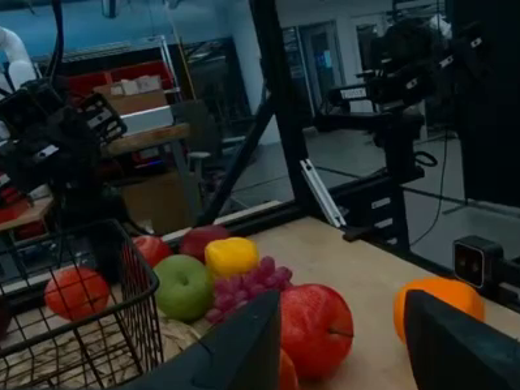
Does the yellow pepper at [232, 256] fall short of being as close to the camera as the fruit at [316, 330]?
Answer: Yes
Sliding a ruler held flat across the picture from its top edge downward, which of the fruit at [316, 330] or the yellow pepper at [232, 256] does the ruler reach first?
Answer: The yellow pepper
Suppose someone stood far beyond both objects, looking straight back toward the camera. Which would be farther from them, the yellow pepper at [232, 256] or the fruit at [316, 330]?
Answer: The fruit
A gripper sweeps horizontally across the image from the left edge to the right edge. Which does it pass first, the green apple or the fruit at [316, 330]?
Answer: The green apple
After an up-down flip of the picture, where would the green apple sit relative to the fruit at [316, 330]: right or left?
Answer: Left
